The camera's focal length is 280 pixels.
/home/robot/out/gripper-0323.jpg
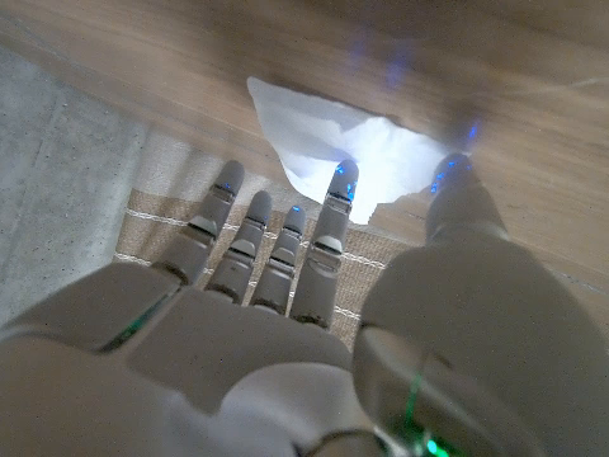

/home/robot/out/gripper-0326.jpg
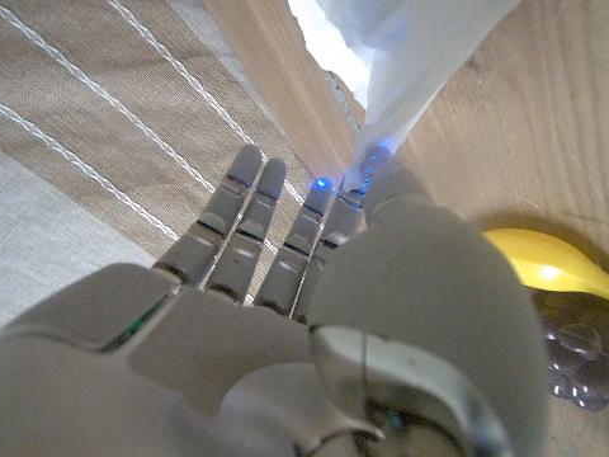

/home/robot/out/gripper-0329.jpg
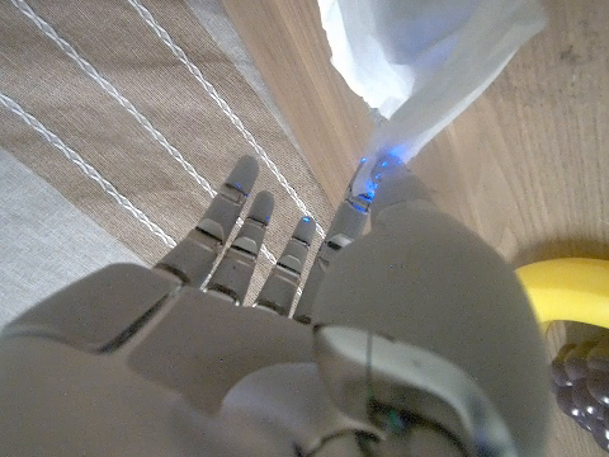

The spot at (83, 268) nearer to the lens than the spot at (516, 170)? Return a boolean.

False

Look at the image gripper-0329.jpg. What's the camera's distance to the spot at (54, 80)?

Approximately 38 cm.

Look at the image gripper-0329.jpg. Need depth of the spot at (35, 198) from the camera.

Approximately 40 cm.

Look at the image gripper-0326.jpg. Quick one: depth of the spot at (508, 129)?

Approximately 16 cm.

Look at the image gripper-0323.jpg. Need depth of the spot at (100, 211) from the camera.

Approximately 70 cm.

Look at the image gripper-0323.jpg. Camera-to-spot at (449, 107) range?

Approximately 11 cm.

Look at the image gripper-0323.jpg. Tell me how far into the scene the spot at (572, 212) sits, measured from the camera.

Approximately 15 cm.

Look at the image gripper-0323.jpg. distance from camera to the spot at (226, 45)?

Approximately 13 cm.

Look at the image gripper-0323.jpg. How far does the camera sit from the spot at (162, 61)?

Approximately 19 cm.

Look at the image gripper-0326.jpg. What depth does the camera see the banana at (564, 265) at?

Approximately 18 cm.

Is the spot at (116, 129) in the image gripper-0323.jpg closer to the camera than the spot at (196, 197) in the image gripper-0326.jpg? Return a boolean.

False

